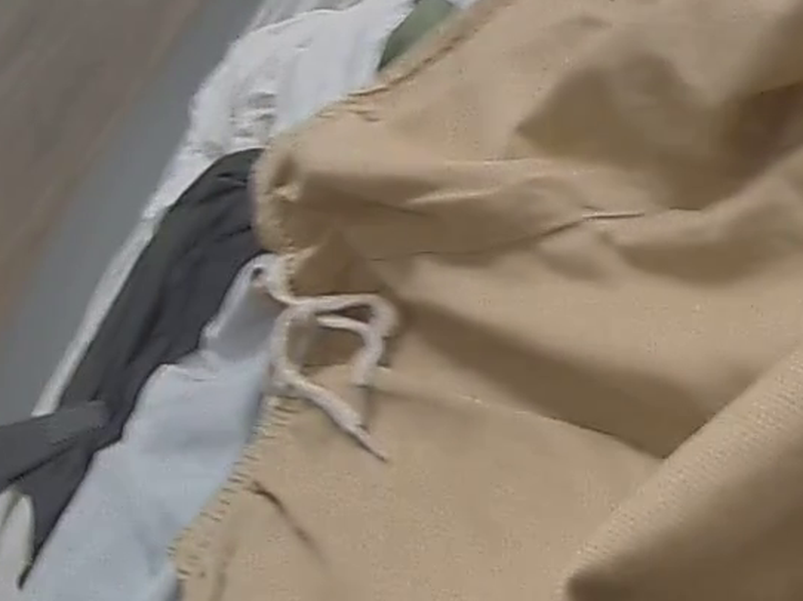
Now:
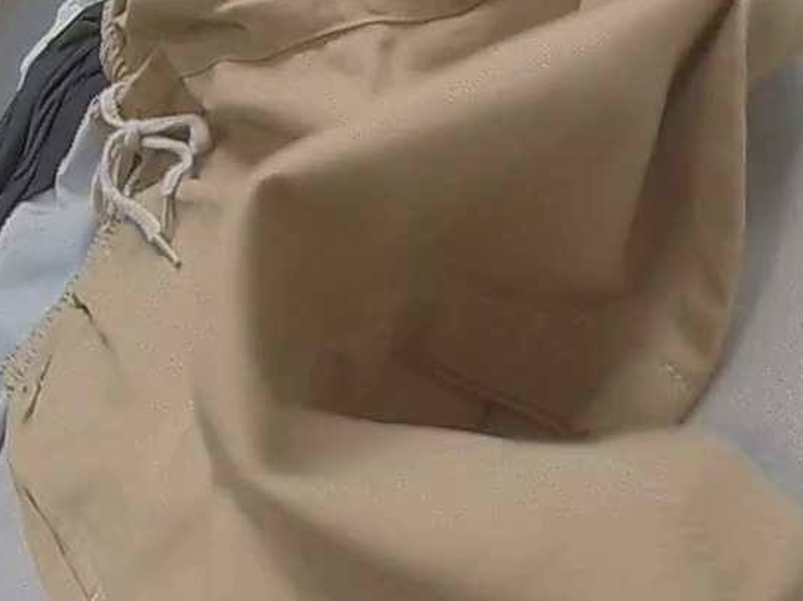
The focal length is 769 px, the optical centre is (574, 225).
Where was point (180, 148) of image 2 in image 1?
[363, 330]
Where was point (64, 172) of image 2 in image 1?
[214, 336]
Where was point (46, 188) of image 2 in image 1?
[193, 351]
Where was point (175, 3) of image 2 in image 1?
[356, 187]
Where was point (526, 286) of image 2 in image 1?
out of view
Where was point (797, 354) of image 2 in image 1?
out of view
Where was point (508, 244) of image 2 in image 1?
out of view
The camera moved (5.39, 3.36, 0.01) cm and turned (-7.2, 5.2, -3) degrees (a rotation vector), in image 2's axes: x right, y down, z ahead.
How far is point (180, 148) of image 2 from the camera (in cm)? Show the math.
Same point in image 1: (363, 330)
Lens distortion: too large to triangulate
Depth by eye ≈ 31.9 cm
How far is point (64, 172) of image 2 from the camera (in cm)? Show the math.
Same point in image 1: (214, 336)
Lens distortion: too large to triangulate
Depth by eye ≈ 41.1 cm
